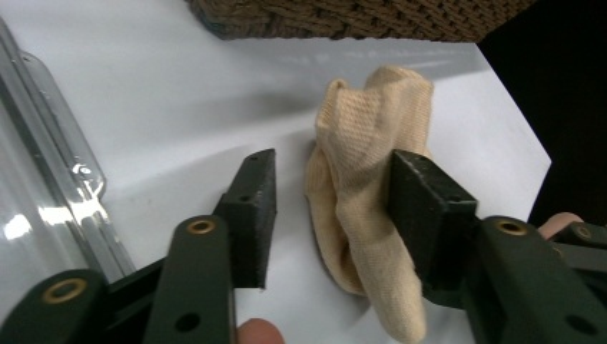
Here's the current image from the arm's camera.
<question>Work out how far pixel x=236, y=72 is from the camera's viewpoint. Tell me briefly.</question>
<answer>Close to 5.0 inches.</answer>
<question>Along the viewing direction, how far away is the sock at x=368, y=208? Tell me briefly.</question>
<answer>Estimated at 3.7 inches.</answer>
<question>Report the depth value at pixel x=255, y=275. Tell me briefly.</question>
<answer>Roughly 2.7 inches.</answer>
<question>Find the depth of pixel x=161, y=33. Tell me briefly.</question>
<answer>Pixel x=161, y=33 sits about 4.4 inches away.</answer>
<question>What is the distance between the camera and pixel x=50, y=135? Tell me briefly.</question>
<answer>Depth: 3.1 inches.</answer>
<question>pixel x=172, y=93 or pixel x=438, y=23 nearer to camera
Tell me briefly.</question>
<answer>Should be pixel x=172, y=93.</answer>
